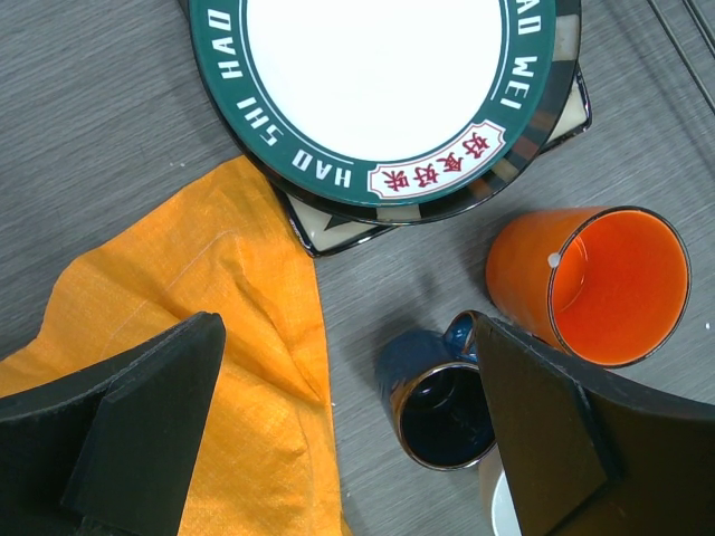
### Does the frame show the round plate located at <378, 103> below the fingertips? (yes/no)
No

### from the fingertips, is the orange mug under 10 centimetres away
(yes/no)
No

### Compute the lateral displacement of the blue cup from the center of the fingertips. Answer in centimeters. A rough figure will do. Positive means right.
5

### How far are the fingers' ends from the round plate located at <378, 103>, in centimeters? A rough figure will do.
16

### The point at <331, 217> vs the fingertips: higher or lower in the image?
Higher

